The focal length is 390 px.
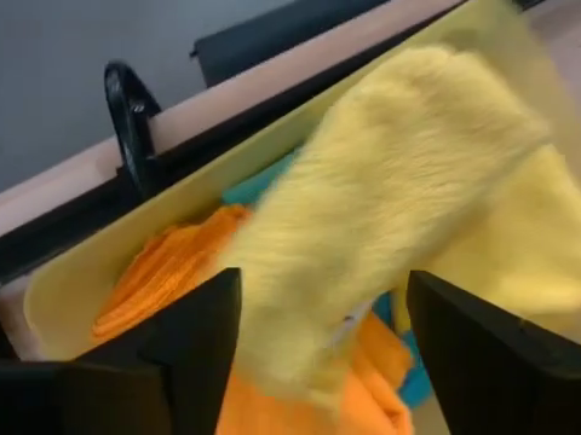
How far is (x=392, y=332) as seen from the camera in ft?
0.698

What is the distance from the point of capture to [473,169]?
163 millimetres

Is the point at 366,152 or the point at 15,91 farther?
the point at 15,91

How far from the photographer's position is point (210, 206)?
213mm

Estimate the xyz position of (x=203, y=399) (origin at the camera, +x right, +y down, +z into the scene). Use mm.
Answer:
(-16, 35, 74)

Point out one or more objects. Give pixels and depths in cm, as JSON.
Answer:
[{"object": "yellow towel", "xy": [392, 181], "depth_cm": 16.3}]

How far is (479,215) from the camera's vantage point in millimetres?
190

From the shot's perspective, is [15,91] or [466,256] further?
[15,91]

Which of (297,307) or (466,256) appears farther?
(466,256)

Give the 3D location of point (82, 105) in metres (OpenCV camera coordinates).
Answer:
(-0.123, -0.066, 0.234)

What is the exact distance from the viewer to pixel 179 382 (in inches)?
2.45

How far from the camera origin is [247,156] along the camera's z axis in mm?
200

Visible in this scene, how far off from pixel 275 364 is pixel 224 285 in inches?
3.19

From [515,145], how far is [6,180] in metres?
0.262

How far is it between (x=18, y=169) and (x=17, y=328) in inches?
3.51

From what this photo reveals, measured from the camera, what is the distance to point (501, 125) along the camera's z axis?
16.0 cm

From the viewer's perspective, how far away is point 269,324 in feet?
0.511

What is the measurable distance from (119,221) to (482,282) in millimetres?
178
